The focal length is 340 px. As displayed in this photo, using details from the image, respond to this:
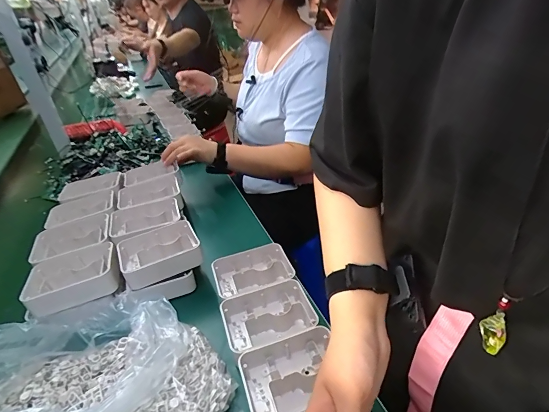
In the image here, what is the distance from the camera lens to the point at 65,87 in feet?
6.607

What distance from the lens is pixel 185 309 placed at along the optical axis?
0.573m

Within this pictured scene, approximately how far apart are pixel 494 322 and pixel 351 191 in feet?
0.523

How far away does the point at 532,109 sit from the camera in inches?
6.66

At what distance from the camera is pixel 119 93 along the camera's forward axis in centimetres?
164.4

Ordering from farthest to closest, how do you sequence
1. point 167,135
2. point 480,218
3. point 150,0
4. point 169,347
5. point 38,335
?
point 150,0 → point 167,135 → point 38,335 → point 169,347 → point 480,218

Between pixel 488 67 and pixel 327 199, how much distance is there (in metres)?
0.202

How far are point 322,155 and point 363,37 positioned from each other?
0.396ft

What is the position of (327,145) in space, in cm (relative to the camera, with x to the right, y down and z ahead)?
(5.1, -5.8, 33.0)

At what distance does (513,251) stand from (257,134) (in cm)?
82.1

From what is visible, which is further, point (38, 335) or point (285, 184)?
point (285, 184)

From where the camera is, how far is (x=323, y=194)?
36.6cm

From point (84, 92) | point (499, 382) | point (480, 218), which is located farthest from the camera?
point (84, 92)

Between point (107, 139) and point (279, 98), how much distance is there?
521 millimetres

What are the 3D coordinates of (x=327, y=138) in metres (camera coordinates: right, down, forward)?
(0.051, -0.065, 0.327)

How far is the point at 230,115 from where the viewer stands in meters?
2.051

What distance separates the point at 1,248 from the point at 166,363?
2.369 feet

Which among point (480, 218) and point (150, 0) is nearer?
point (480, 218)

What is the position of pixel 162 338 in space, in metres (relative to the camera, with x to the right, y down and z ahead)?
(-0.143, 0.168, 0.435)

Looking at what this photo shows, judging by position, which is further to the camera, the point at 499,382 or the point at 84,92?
the point at 84,92

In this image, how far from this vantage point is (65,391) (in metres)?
0.444

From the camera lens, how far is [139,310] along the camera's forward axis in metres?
0.478

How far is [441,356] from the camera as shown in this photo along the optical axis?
333 mm
